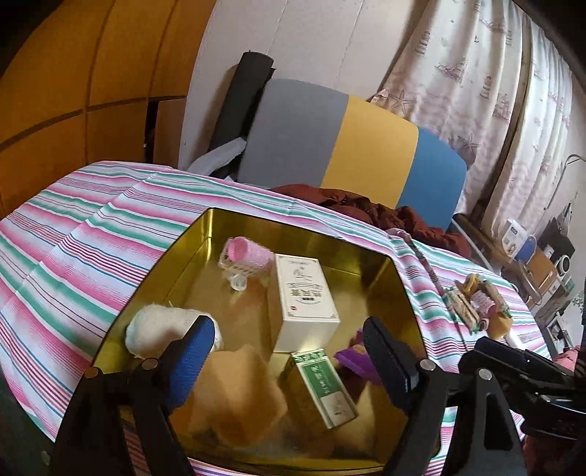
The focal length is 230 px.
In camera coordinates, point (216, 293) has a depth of twenty-five centimetres.
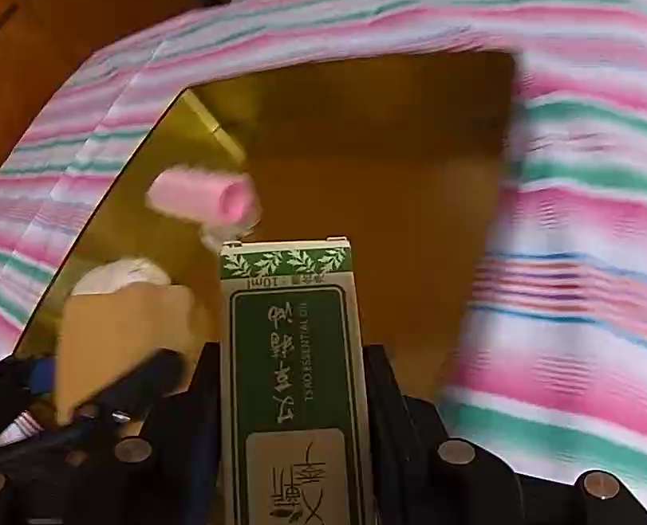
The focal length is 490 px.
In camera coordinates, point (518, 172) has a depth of twenty-five centimetres.
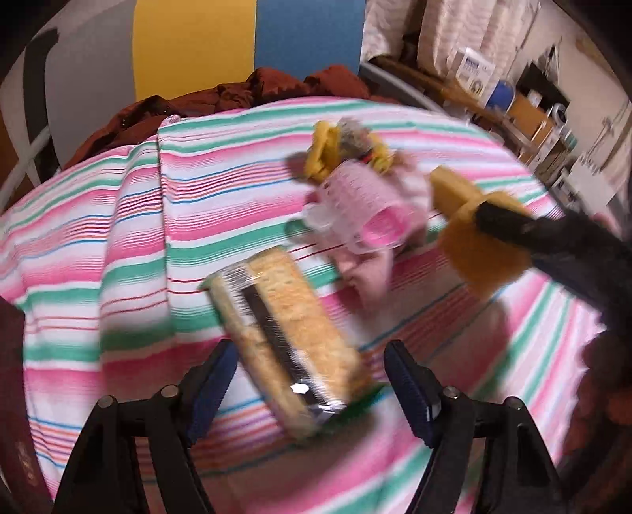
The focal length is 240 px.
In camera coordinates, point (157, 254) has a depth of fourteen centimetres.
